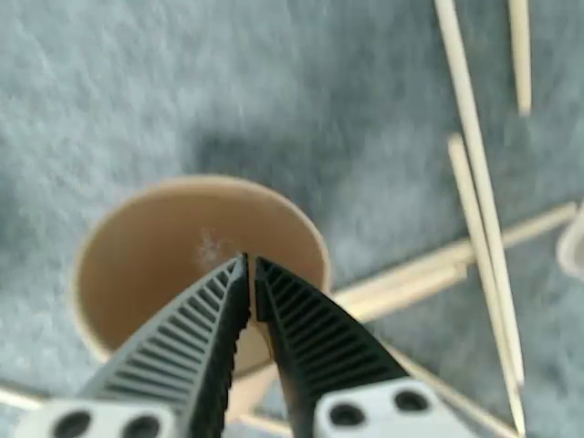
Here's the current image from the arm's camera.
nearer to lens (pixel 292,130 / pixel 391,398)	pixel 391,398
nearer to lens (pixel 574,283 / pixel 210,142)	pixel 210,142
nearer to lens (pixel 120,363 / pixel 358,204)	pixel 120,363
